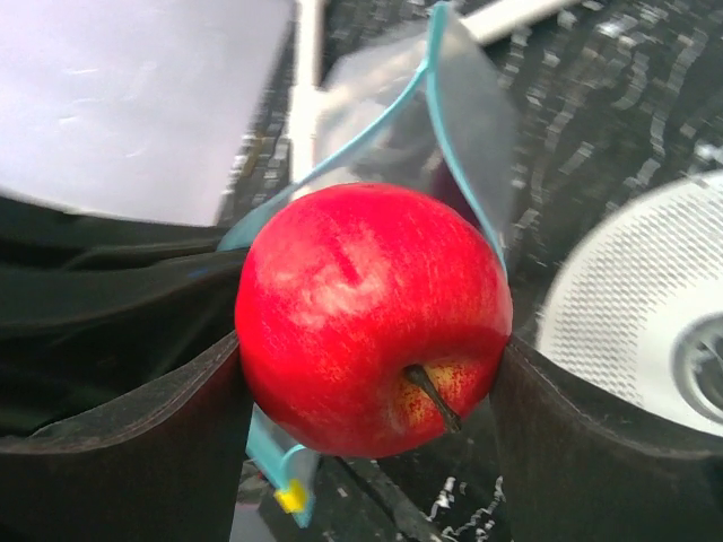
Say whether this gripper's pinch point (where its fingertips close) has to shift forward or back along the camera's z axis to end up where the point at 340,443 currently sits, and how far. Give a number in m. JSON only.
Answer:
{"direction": "back", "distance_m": 0.035}

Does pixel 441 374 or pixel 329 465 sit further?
pixel 329 465

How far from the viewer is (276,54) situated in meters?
0.686

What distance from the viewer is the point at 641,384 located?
25.1 centimetres

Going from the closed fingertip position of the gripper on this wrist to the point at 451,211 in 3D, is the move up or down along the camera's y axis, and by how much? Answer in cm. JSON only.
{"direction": "up", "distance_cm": 3.6}

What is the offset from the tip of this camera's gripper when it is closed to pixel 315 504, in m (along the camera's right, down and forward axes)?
(-0.050, 0.217, 0.347)

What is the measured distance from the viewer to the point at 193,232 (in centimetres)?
17.2

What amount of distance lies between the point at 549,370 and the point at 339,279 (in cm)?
5.0

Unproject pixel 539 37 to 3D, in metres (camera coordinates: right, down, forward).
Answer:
(0.148, -0.194, 0.401)

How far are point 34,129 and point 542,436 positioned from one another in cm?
67.5

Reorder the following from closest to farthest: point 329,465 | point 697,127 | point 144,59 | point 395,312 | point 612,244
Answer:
1. point 395,312
2. point 612,244
3. point 697,127
4. point 329,465
5. point 144,59

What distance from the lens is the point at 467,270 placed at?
0.365ft

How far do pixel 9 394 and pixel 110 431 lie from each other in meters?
0.078

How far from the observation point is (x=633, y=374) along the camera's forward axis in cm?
25.5

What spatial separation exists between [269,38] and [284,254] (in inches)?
26.77

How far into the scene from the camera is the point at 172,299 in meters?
0.152

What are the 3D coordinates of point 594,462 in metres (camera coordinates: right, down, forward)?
(0.036, 0.030, 0.074)

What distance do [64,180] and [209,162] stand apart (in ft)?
0.609

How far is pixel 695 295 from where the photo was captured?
0.240 m

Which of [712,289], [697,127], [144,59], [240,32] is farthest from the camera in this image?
[240,32]

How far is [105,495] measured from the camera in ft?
0.216

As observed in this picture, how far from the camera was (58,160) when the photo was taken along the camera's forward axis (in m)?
0.613

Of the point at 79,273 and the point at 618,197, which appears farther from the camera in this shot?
the point at 618,197

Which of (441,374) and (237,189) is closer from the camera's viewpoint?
(441,374)

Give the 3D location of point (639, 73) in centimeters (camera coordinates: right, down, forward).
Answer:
(19.9, -14.0, 34.0)

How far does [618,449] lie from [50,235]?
0.152 meters

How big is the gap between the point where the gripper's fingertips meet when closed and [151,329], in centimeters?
7.1
